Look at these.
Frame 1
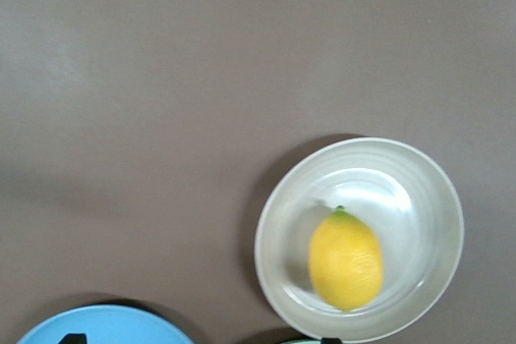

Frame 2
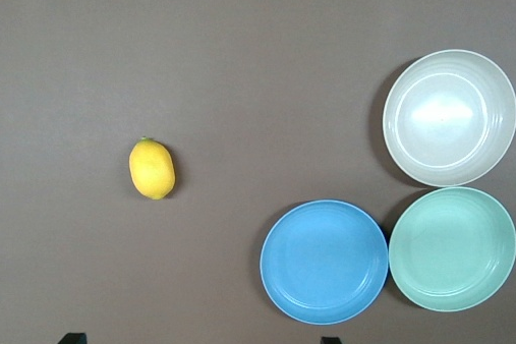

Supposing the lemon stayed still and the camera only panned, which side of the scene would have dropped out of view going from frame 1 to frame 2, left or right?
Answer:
Left
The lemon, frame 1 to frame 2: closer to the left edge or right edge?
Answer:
Left edge
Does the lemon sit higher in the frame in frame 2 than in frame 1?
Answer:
Yes
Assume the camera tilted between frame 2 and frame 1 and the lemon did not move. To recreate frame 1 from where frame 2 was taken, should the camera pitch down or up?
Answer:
Up
